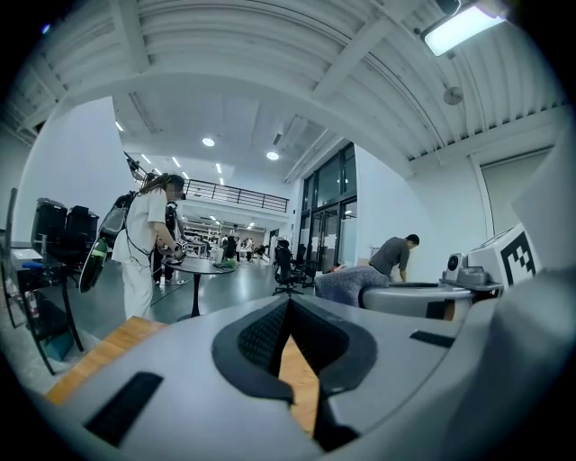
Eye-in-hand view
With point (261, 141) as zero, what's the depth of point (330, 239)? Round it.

about -0.9 metres

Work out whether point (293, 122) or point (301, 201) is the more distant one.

point (301, 201)

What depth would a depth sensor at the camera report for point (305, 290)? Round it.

about 3.1 metres

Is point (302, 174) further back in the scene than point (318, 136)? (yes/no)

yes

